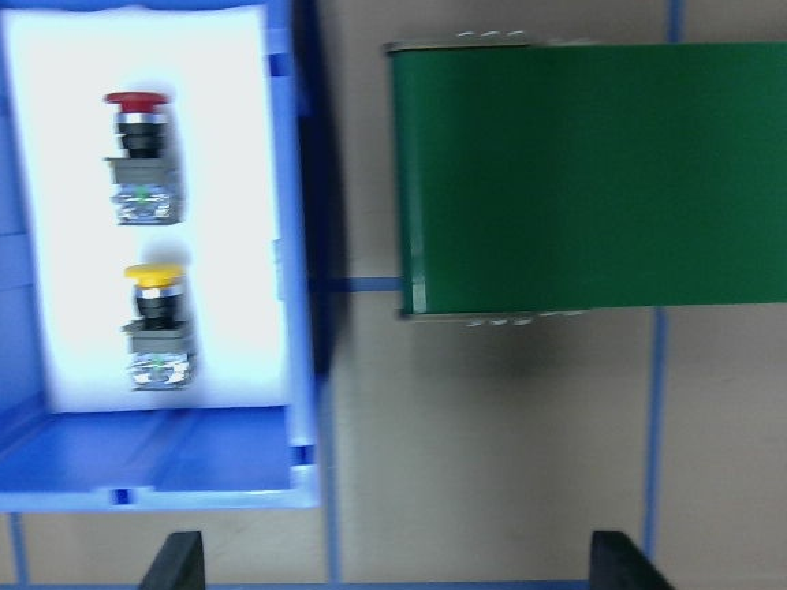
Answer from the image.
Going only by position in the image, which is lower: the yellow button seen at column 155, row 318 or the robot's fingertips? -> The robot's fingertips
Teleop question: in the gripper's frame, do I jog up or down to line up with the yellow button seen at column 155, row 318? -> up
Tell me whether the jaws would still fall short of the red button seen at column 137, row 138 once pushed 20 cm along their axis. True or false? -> True
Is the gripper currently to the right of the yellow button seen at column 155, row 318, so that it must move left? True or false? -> True
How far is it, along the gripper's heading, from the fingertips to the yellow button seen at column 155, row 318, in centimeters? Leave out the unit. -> 25.0
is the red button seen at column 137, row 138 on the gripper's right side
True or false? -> False
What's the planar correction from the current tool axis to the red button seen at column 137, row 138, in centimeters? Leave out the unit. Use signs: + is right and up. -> -14.6, 14.0
